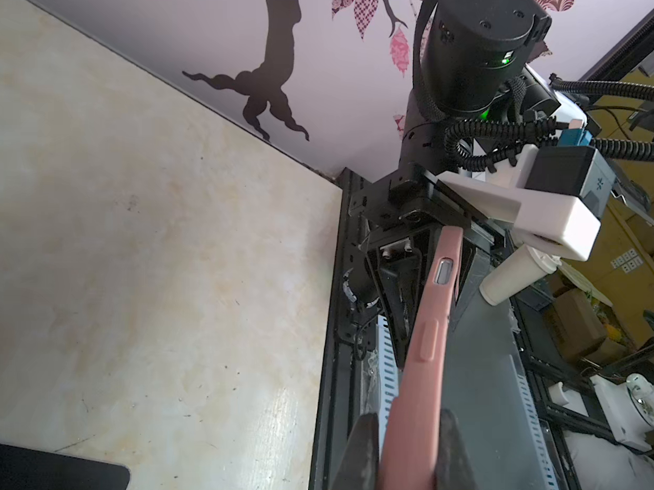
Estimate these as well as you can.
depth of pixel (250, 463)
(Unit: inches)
15.7 inches from the camera.
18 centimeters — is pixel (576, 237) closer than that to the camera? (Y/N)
Y
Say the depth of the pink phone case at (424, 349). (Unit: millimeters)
It's roughly 94 millimeters from the lens.
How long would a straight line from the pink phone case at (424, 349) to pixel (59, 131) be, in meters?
Best guess: 0.571 meters.
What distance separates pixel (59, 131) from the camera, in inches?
20.2 inches from the camera.
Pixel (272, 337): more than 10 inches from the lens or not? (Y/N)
Y
